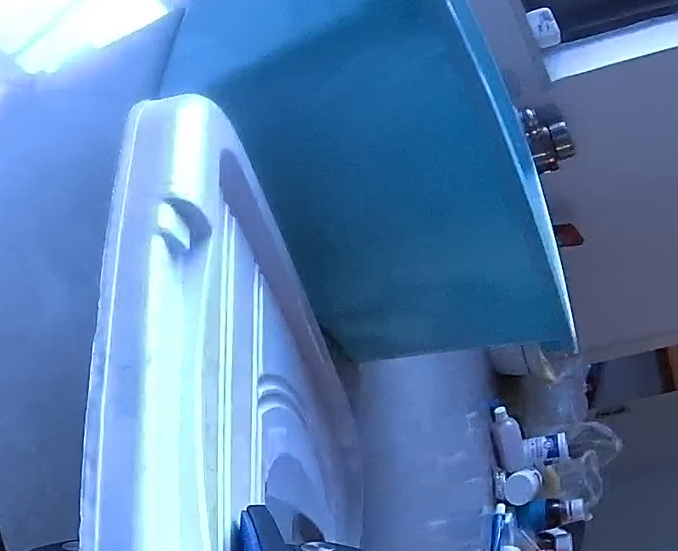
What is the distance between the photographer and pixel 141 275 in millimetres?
122

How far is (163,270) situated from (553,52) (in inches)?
42.65

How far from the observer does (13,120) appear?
0.840ft

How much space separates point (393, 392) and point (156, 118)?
1.448 ft

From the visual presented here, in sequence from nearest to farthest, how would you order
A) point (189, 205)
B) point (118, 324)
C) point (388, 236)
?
point (118, 324)
point (189, 205)
point (388, 236)

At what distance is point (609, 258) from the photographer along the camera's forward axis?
1302mm

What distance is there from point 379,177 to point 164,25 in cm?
19.0

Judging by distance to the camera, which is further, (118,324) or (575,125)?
(575,125)

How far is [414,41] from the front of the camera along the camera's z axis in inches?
11.10

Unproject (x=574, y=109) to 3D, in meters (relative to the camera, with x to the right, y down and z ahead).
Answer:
(0.421, -0.296, 1.045)

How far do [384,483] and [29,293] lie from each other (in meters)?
0.336

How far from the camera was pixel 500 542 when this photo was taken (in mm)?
847

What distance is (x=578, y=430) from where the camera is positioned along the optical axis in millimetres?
1094

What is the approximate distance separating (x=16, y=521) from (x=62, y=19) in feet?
0.854

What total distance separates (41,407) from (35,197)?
9.5cm

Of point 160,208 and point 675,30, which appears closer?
point 160,208

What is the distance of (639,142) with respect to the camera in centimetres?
107.8

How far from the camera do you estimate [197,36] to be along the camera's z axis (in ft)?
1.260

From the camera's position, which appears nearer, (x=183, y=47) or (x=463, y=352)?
(x=183, y=47)

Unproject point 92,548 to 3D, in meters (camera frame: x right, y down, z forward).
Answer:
(-0.036, 0.041, 0.085)

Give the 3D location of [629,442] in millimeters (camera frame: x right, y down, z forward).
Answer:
(1169, 597, 2267)

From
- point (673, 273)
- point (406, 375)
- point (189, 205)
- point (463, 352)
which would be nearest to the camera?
point (189, 205)

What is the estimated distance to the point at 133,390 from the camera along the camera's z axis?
0.107m
